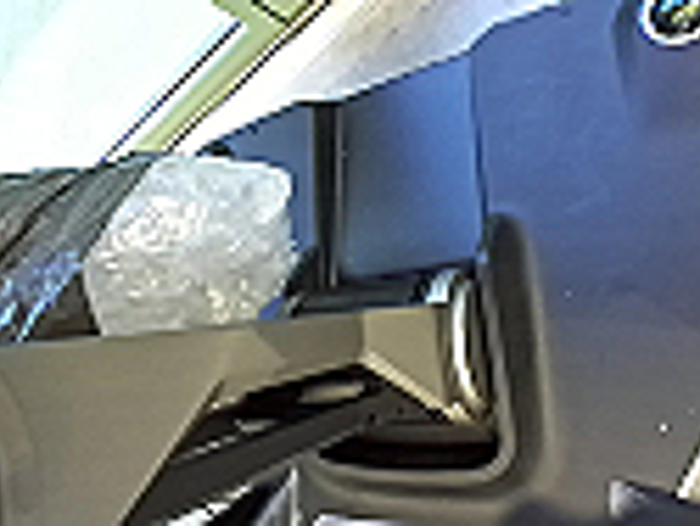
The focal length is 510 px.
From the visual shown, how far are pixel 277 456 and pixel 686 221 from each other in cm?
34.5

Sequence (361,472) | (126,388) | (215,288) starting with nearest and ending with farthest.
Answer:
(126,388) → (215,288) → (361,472)

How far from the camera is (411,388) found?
13.73 inches

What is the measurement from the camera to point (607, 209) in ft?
1.326

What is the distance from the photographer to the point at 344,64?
73.7 cm

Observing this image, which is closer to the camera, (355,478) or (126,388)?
(126,388)

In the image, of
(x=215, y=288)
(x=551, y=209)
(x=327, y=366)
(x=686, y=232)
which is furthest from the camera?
(x=551, y=209)

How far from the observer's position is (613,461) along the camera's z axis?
38.5 centimetres

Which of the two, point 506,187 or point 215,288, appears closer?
point 215,288

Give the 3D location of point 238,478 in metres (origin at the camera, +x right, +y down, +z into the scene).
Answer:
(-0.048, 0.093, 0.222)

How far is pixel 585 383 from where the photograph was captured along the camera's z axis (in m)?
0.399

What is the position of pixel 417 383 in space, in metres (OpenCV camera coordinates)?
(0.048, 0.085, 0.354)

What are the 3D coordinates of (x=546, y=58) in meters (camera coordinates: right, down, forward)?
(0.173, -0.181, 0.436)

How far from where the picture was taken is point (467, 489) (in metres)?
0.431

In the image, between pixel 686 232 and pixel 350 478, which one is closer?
pixel 686 232

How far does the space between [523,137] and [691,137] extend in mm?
130

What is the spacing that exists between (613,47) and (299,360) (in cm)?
36.6

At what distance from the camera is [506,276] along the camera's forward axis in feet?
1.432

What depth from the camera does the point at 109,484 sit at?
0.576 ft

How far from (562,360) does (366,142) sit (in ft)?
1.129

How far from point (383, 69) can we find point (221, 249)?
46.2cm

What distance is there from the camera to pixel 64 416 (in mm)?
174

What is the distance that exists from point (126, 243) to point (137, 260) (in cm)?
1.2
